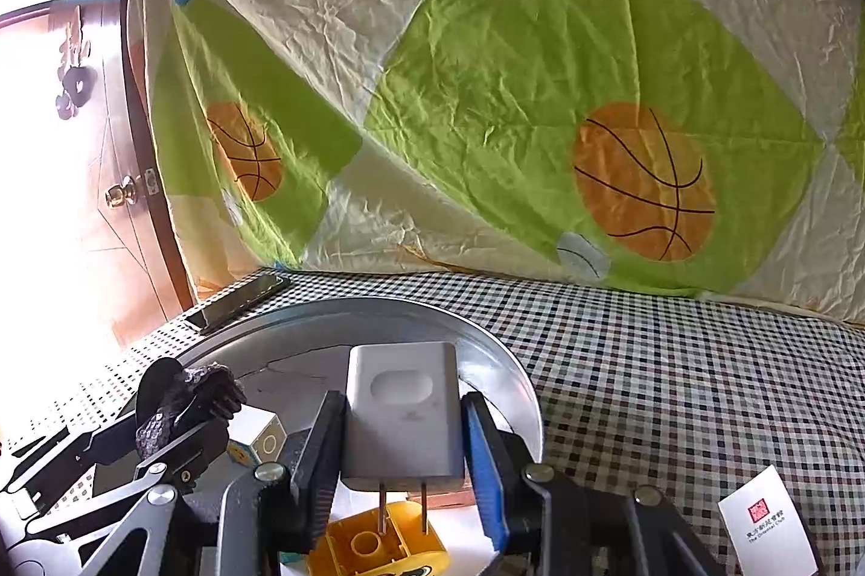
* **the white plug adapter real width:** 3.4 cm
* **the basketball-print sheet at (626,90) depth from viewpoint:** 24.8 cm
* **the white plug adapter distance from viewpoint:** 10.2 cm
